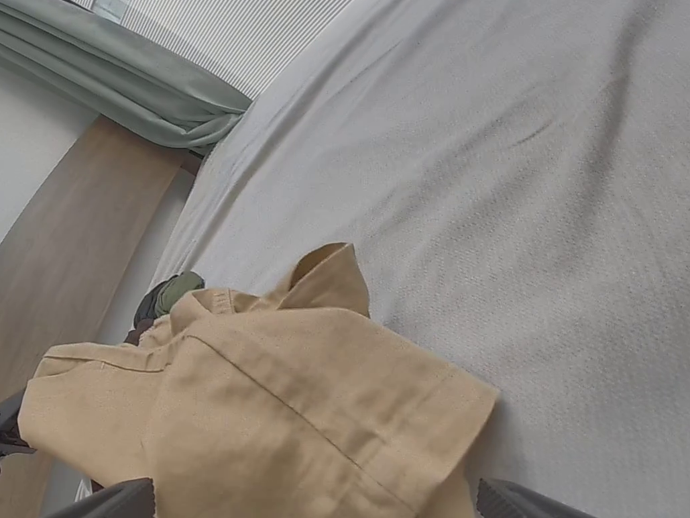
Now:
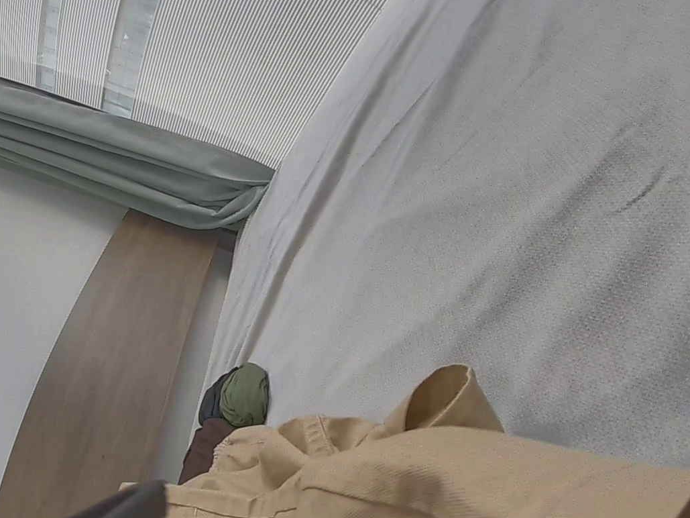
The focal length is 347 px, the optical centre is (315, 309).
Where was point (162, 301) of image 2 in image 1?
[117, 211]
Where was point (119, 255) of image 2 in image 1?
[82, 159]
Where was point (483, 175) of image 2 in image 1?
[418, 115]
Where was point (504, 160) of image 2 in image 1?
[438, 104]
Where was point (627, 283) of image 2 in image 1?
[501, 200]
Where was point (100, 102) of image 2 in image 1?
[92, 3]
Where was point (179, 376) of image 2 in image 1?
[122, 288]
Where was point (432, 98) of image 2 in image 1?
[401, 50]
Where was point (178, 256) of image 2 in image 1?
[140, 170]
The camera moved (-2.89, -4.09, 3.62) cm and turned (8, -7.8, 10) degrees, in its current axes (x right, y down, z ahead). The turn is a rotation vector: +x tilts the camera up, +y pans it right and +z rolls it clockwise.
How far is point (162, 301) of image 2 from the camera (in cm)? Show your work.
In image 1: (117, 211)
Lens distortion: too large to triangulate
Depth ≈ 114.9 cm
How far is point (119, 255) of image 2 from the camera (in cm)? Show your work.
In image 1: (82, 159)
Lens distortion: too large to triangulate
Depth ≈ 115.6 cm
